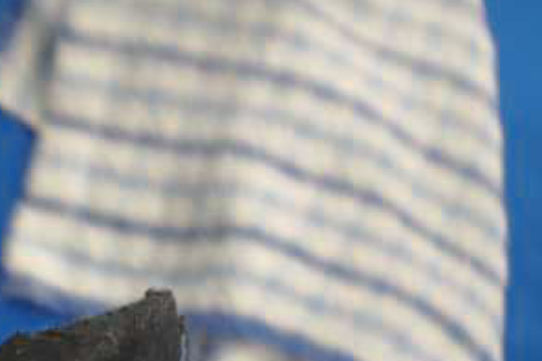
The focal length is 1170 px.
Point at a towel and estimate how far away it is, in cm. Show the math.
Pixel: (255, 83)
Endpoints: (5, 281), (506, 230)
Size in pixels = √((506 - 5)² + (281 - 230)²) = 504 px
Actual size ≈ 15.9 cm
Depth = focal length · actual size / size in pixels = 1170 · 15.9 / 504 = 36.9 cm
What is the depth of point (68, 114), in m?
0.370
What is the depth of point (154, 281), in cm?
34.9
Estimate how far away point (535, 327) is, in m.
0.376
